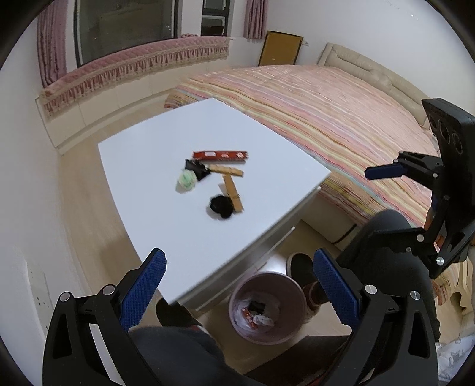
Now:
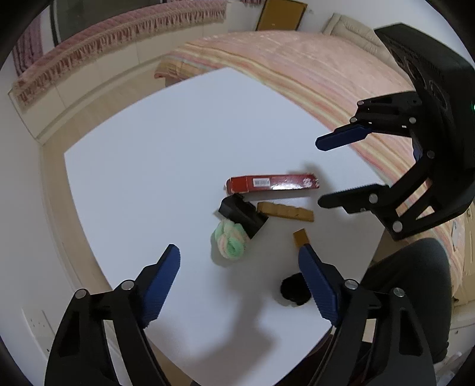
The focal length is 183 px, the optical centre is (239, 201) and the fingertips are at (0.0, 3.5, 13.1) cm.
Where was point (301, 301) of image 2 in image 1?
[225, 215]
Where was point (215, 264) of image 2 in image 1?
[176, 191]
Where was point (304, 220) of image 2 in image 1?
[236, 175]
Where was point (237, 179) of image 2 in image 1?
[197, 152]
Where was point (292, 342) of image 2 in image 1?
[216, 245]
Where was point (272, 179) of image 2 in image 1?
[217, 153]
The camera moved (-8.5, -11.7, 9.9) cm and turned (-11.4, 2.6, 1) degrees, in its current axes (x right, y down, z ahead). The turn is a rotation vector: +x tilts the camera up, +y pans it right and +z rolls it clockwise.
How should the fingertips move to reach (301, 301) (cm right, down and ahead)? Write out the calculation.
In image 1: (225, 215)
Lens distortion: too large to triangulate
Depth by eye: about 13.7 cm
Right of the camera: about 5.4 cm
Down from the camera: about 8.8 cm
Offset = (right, down, depth) - fingertips = (5.4, 8.8, 13.7) - (0.0, 3.5, 13.1) = (5.4, 5.3, 0.6) cm
Between the fingers? no
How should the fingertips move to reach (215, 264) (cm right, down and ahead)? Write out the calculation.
In image 1: (176, 191)
Lens distortion: small
Corrected for the turn = (176, 191) rotated by (11.4, -2.6, -1) degrees = (164, 154)
Parallax in y = 154 - 264 = -110 px
Pixels from centre = 154 - 201 = -47 px
Depth = (focal length * move down - pixels from centre * move ahead) / parallax = (183 * (-11.7) - (-47) * 9.9) / (-110) = (-2141.1 - (-465.3)) / (-110) = -1675.8 / (-110) = 15.2 cm
Right of the camera: about -2.1 cm
Down from the camera: about 5.5 cm
Offset = (right, down, depth) - fingertips = (-2.1, 5.5, 15.2) - (0.0, 3.5, 13.1) = (-2.1, 2.0, 2.1) cm
Between the fingers? no
